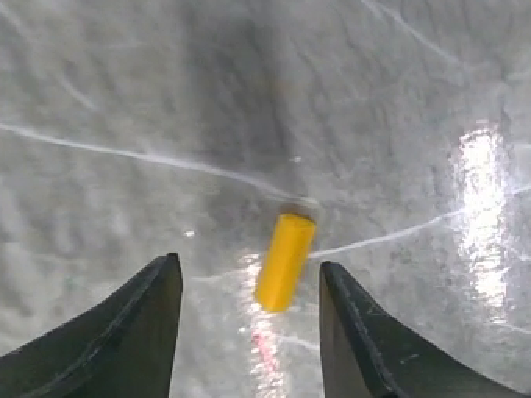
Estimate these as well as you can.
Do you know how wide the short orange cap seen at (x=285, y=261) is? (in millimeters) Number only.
13
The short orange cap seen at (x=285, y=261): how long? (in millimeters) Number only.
36
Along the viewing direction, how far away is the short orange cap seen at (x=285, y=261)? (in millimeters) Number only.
196
